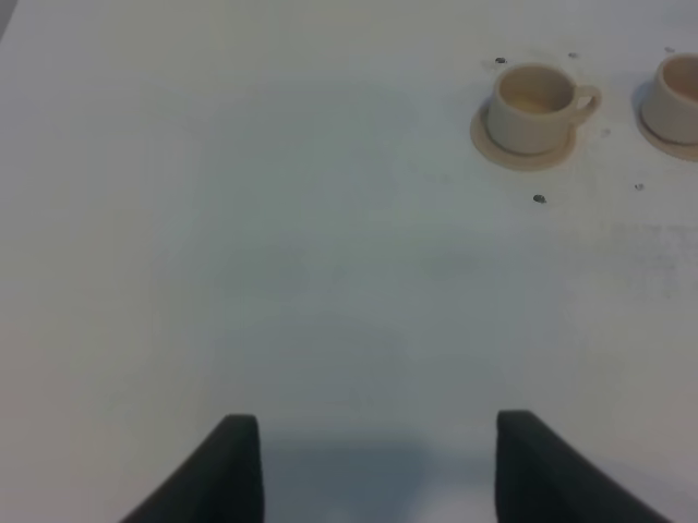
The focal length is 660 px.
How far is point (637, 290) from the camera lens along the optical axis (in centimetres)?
38.3

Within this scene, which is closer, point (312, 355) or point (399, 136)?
point (312, 355)

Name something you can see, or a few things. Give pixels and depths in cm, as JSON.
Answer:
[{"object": "cups", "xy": [531, 104], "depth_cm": 43.8}]

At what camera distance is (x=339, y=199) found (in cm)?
41.4

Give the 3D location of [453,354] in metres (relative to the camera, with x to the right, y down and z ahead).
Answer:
(0.057, 0.053, 0.360)

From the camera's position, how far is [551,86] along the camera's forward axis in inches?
16.88

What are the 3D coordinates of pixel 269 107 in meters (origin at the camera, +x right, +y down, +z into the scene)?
(-0.053, -0.103, 0.456)

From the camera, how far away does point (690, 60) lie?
0.44 metres

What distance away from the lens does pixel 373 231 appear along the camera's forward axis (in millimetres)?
402

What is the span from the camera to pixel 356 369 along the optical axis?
35.4 centimetres

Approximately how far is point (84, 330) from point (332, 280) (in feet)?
0.45

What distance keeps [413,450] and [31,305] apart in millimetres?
224

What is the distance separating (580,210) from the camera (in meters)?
0.41

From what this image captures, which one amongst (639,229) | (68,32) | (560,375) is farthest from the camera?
(68,32)

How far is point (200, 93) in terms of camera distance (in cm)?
46.1

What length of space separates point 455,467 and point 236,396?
11.7cm

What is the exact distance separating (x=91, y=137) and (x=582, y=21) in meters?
0.37

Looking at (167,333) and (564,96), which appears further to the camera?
(564,96)
